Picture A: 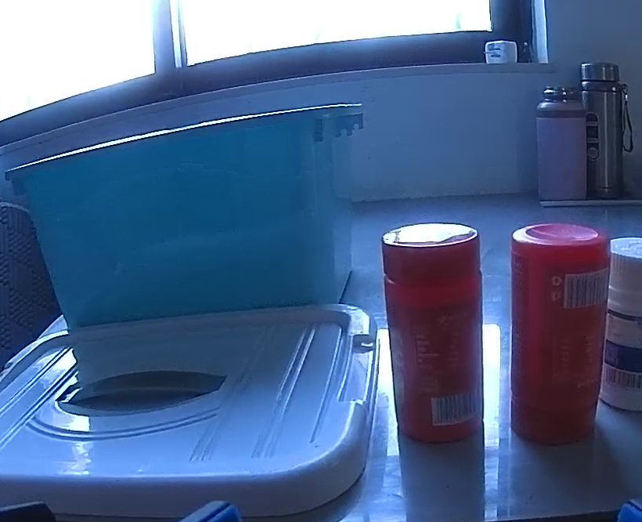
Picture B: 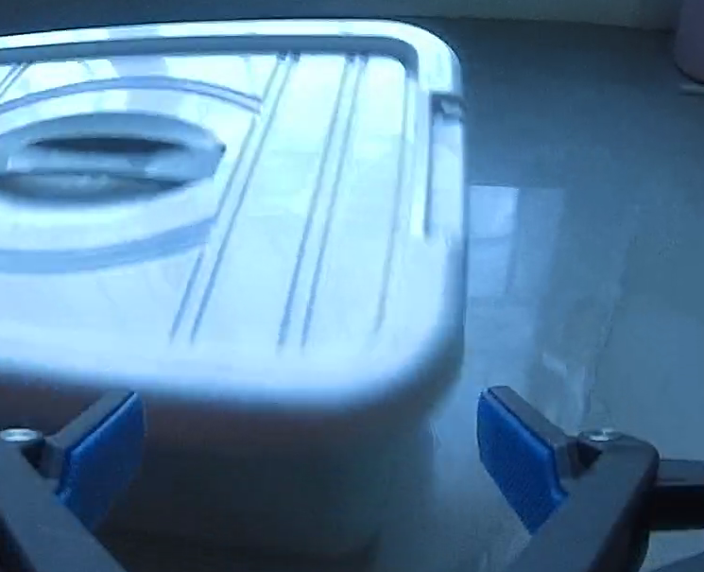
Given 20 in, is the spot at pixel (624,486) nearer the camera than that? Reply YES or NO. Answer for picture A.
YES

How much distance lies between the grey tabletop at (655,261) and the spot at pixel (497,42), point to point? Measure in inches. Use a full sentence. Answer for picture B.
Measured point to point, the grey tabletop at (655,261) and the spot at pixel (497,42) are 13.5 in apart.

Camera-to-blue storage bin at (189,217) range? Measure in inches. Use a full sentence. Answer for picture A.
The blue storage bin at (189,217) lies at roughly 18.2 in from the camera.

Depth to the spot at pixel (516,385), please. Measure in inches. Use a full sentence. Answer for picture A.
The distance between the camera and the spot at pixel (516,385) comes out to 11.1 in.

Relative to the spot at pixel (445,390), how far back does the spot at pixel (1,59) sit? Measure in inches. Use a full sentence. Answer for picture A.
The distance from the camera to the spot at pixel (1,59) exceeds that to the spot at pixel (445,390) by 36.7 in.

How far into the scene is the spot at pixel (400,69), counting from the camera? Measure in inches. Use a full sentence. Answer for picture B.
The camera sees the spot at pixel (400,69) at a depth of 12.5 in.

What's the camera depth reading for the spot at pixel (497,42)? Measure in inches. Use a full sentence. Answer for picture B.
Along the camera's viewing axis, the spot at pixel (497,42) is 27.7 in out.

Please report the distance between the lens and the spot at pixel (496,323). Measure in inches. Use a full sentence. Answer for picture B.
Measured from the camera, the spot at pixel (496,323) is 17.2 in away.

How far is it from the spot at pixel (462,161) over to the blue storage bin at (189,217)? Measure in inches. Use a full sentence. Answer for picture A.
The distance separating the spot at pixel (462,161) and the blue storage bin at (189,217) is roughly 25.8 in.

